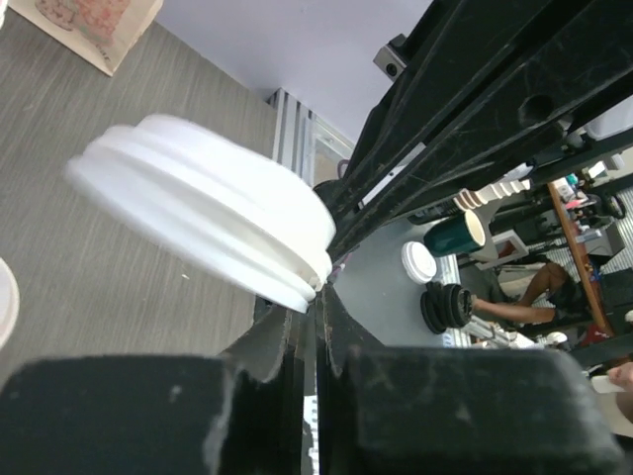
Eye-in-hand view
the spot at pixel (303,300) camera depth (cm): 11.4
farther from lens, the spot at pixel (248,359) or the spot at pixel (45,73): spot at pixel (45,73)
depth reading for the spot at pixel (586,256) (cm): 269.3
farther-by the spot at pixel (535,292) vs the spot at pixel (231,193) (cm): 309.1
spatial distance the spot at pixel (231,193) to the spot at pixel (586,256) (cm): 322.4
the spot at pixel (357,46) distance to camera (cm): 63.4
